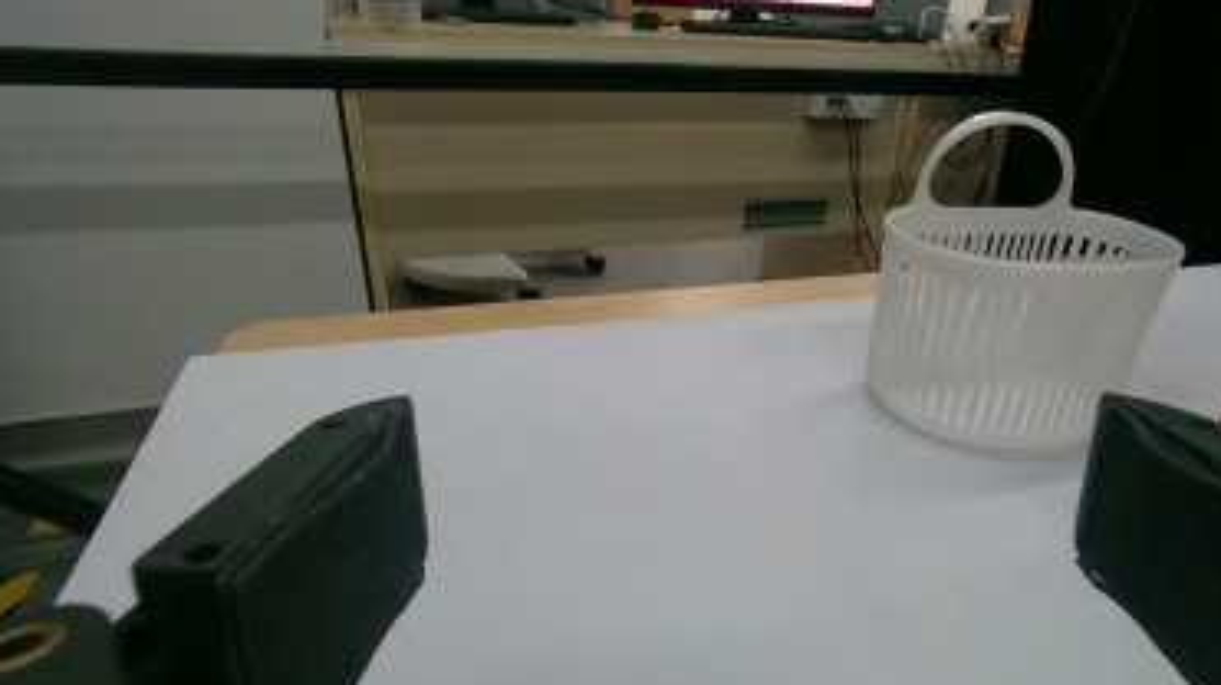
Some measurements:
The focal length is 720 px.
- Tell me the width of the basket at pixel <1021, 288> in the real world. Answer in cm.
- Approximately 12.3 centimetres.
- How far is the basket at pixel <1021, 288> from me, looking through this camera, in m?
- 0.295 metres, roughly.
